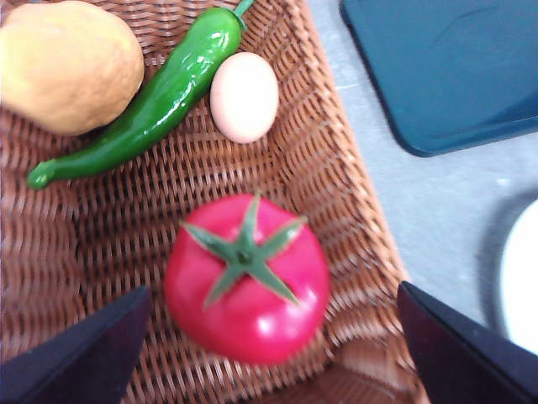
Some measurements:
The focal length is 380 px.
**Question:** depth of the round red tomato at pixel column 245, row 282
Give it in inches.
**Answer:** around 6.6 inches

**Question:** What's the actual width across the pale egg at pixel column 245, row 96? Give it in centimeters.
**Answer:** around 4.3 centimeters

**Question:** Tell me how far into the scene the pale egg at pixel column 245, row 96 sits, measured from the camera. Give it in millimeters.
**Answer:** around 232 millimeters

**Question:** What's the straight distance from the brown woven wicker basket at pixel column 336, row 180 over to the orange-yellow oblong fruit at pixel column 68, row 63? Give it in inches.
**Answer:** around 5.9 inches

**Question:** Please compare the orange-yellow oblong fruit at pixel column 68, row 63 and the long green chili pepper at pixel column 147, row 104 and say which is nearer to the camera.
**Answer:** the orange-yellow oblong fruit

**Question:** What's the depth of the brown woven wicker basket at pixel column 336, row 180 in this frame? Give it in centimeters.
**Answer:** around 21.8 centimeters

